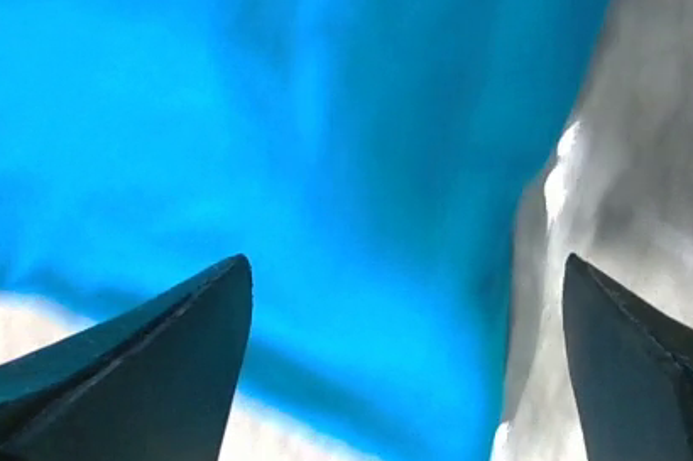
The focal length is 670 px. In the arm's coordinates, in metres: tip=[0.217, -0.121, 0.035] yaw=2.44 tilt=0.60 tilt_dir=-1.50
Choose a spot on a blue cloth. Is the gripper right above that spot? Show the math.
Blue cloth: pixel (281, 27)
Spot straight below the gripper: (445, 230)
Gap right in the picture ≈ -0.036 m
Gap up in the picture ≈ 0.049 m
Picture right, in the arm's axes = (cos(yaw), sin(yaw)) = (cos(2.44), sin(2.44)) = (-0.764, 0.645)
Picture up, in the arm's axes = (-sin(yaw), cos(yaw)) = (-0.645, -0.764)
Move = gap right · picture right + gap up · picture up = -0.036 · (-0.764, 0.645) + 0.049 · (-0.645, -0.764) = (-0.004, -0.061) m
Target = tip + move = (0.217, -0.121) + (-0.004, -0.061) = (0.213, -0.182) m
Distance to move = √((-0.004)² + (-0.061)²) = 0.061 m
Lined up (within 0.02 m)? 0.061 ≥ 0.02, so no
